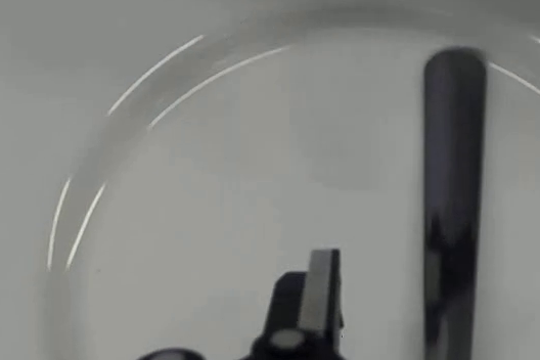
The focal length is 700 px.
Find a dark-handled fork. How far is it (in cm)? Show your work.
Location: (456, 158)
Edge pixels: (423, 238), (479, 238)
Apparent span = 479 - 423 = 56 px
Physical span ≈ 1.5 cm
Depth = focal length × physical span / apparent span = 700 × 1.5 / 56 = 18.8 cm
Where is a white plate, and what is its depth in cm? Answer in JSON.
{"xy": [14, 168], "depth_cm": 19.0}
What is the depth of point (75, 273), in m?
0.20
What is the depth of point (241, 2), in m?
0.18
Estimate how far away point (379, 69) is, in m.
0.19
